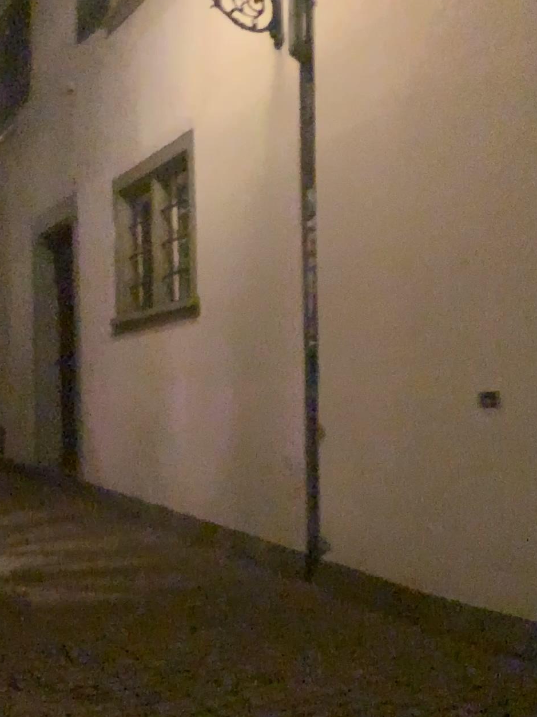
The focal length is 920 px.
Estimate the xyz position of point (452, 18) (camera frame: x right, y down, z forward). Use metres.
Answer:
(0.93, -1.72, 4.82)

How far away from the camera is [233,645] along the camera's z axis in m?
4.49

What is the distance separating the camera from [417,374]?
497cm

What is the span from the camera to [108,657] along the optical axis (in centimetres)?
432

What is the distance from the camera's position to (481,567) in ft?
15.0

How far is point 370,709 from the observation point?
12.1ft

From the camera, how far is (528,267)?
4359 millimetres

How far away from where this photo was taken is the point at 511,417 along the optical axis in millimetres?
4424

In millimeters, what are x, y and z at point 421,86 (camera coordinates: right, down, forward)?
(810, -1434, 4998)

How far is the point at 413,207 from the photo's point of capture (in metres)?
5.03

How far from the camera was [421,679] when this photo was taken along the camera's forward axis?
3.97 m
